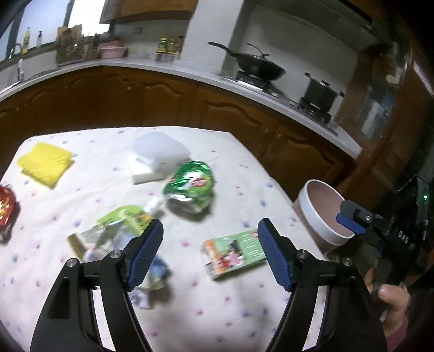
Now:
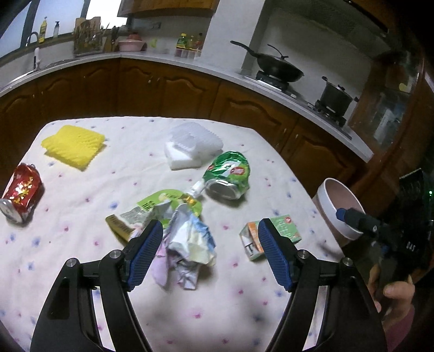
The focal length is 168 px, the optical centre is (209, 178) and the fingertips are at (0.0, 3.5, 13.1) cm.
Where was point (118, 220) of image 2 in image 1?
[78, 238]
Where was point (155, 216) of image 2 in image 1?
[110, 235]
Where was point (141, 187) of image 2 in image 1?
[103, 203]
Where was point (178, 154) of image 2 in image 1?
[140, 167]
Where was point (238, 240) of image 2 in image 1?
[198, 258]
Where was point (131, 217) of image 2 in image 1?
[89, 235]
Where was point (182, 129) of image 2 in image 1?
[145, 141]
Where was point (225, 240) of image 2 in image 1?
[184, 258]
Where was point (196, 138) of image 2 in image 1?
[157, 149]
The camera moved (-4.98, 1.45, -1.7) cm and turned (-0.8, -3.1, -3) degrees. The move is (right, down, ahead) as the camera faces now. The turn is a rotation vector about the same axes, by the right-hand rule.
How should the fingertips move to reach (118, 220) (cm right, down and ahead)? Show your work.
Same point in image 1: (78, 238)
Lens distortion: too large to triangulate
Depth ≈ 18.0 cm
Right of the camera ≈ -11.0 cm
Down from the camera ≈ 5.1 cm
From the fingertips = (right, down, depth) - fingertips = (-11.0, 5.1, 18.0) - (0.0, 3.5, 13.1) = (-11.0, 1.6, 4.9) cm
Between the fingers? no
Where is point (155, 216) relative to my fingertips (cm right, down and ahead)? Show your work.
Same point in image 1: (110, 235)
Lens distortion: too large to triangulate
Depth ≈ 18.8 cm
Right of the camera ≈ -6.3 cm
Down from the camera ≈ 4.6 cm
From the fingertips = (right, down, depth) - fingertips = (-6.3, 4.6, 18.8) - (0.0, 3.5, 13.1) = (-6.3, 1.1, 5.7) cm
Between the fingers? no
